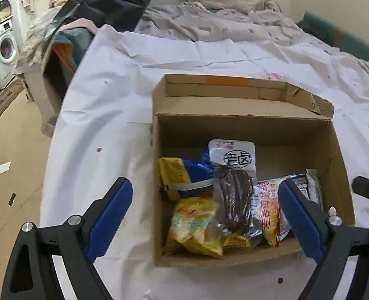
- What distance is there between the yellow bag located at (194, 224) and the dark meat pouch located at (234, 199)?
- 0.059 meters
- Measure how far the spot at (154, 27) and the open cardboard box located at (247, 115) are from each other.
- 0.791 meters
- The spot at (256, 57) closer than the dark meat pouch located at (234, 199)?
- No
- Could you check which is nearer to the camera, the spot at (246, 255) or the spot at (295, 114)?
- The spot at (246, 255)
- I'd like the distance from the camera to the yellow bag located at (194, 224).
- 0.226 meters
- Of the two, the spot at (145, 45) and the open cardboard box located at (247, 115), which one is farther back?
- The spot at (145, 45)
